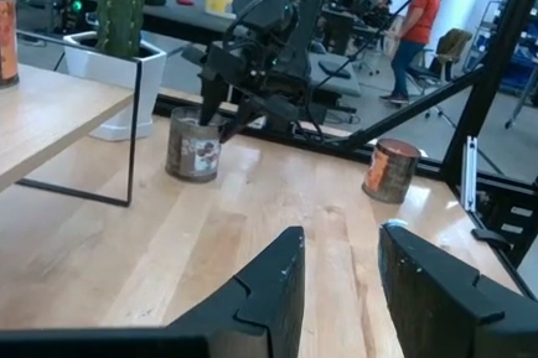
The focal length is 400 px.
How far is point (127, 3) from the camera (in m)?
0.59
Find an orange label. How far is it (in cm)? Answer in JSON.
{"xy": [5, 4], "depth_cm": 32.9}
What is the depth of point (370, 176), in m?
0.68
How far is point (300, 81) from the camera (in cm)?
74.5
